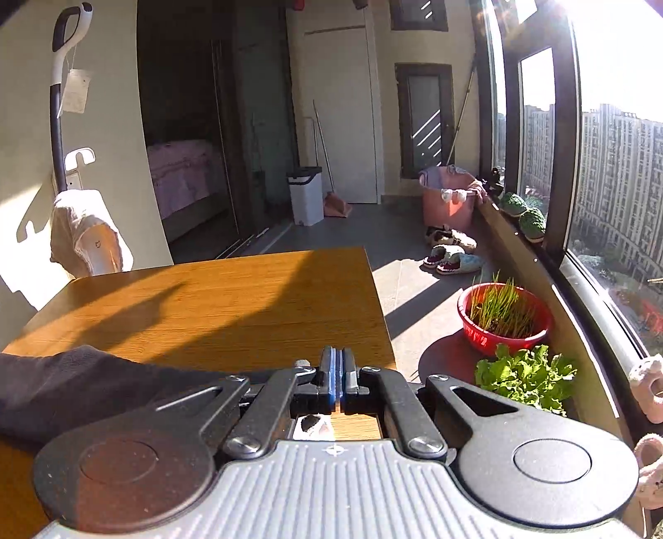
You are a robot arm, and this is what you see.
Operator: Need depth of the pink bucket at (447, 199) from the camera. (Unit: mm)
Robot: The depth is 1714 millimetres.
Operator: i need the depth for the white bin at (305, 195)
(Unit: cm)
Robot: Close to 205.1 centimetres.
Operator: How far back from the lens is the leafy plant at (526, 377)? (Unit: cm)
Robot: Roughly 65.9 centimetres.
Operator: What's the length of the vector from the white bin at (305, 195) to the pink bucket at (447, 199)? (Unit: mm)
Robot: They're about 940 millimetres apart.
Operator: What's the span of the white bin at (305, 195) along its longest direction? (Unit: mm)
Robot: 433 millimetres end to end.
